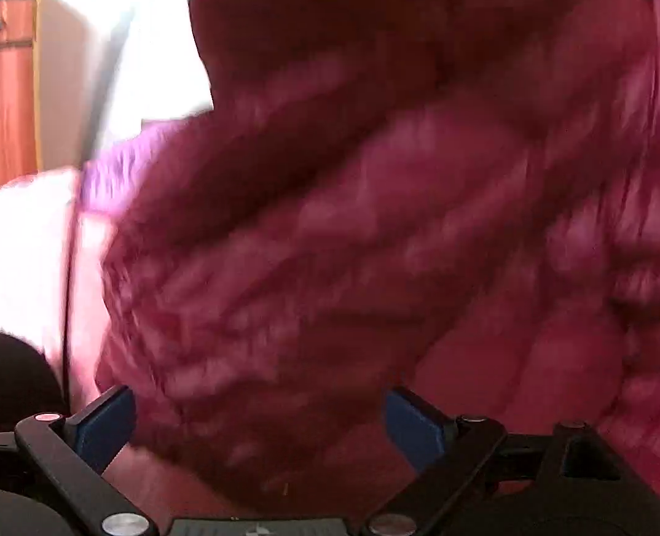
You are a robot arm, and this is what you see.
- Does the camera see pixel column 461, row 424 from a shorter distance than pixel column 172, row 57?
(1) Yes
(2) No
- 1
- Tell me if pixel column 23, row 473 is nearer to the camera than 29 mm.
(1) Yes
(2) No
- 2
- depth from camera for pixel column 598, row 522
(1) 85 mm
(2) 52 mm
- 2
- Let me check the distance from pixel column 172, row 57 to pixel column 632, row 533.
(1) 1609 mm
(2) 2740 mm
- 1
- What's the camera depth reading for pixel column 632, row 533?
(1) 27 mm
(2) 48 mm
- 2
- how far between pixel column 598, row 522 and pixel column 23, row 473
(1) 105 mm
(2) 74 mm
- 1
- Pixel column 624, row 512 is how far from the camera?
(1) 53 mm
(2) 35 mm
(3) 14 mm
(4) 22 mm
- 1
